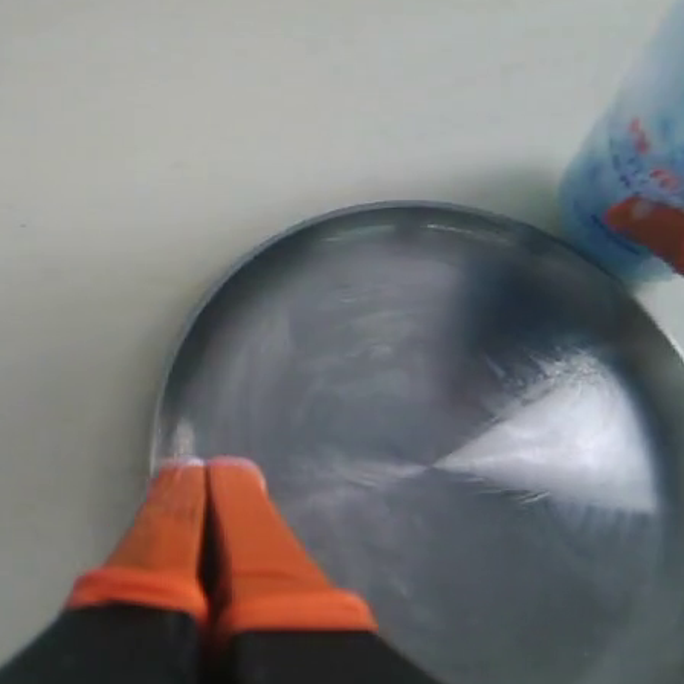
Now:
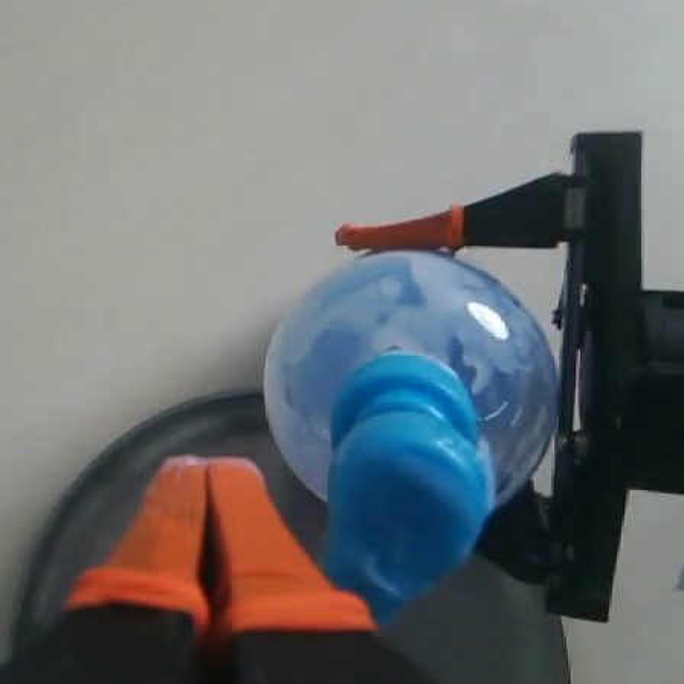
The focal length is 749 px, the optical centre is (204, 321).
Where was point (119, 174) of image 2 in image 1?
[367, 13]
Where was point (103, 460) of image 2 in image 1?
[276, 240]
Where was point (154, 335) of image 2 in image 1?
[358, 156]
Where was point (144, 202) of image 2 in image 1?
[384, 43]
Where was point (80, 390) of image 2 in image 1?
[269, 177]
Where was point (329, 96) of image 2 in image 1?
[588, 19]
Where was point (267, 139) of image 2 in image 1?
[520, 33]
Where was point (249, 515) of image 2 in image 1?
on the gripper
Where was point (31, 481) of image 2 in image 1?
[194, 239]
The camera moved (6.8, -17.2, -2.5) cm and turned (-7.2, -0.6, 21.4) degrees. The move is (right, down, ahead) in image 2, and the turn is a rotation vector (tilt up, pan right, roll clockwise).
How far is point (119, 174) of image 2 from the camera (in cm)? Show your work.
Same point in image 1: (367, 13)
Lens distortion: small
With the camera's turn undone = (367, 13) rotated by (7.2, 0.6, -21.4) degrees = (236, -146)
Shift in y = -146 - 174 = -320 px
Pixels from centre = -146 - 321 = -467 px
Depth = (focal length × move down - pixels from centre × move ahead) / shift = (749 × (-17.2) - (-467) × (-2.5)) / (-320) = (-12882.8 - 1167.5) / (-320) = -14050.3 / (-320) = 43.9 cm
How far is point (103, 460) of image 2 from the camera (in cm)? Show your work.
Same point in image 1: (276, 240)
Lens distortion: small
With the camera's turn undone = (276, 240) rotated by (7.2, 0.6, -21.4) degrees = (232, 122)
Shift in y = 122 - 460 = -338 px
Pixels from centre = 122 - 321 = -199 px
Depth = (focal length × move down - pixels from centre × move ahead) / shift = (749 × (-17.2) - (-199) × (-2.5)) / (-338) = (-12882.8 - 497.5) / (-338) = -13380.3 / (-338) = 39.6 cm
